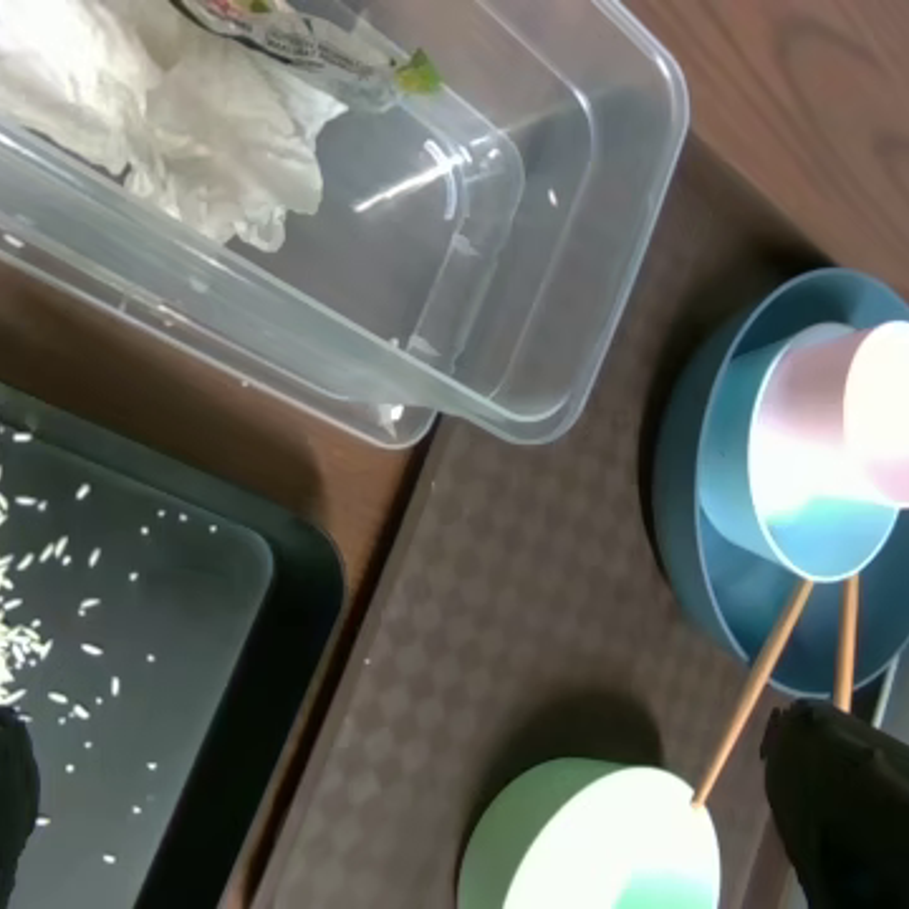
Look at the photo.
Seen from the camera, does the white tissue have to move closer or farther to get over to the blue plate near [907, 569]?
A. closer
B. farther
B. farther
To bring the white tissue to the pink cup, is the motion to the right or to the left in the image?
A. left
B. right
B. right
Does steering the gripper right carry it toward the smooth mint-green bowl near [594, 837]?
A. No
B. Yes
B. Yes
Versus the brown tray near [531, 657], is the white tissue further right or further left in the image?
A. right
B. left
B. left
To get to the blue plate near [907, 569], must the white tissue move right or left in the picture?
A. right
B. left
A. right
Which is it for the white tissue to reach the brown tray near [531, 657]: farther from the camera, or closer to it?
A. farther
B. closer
A. farther
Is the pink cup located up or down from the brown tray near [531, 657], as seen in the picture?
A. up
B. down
A. up
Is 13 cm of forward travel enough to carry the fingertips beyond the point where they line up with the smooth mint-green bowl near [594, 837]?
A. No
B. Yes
A. No
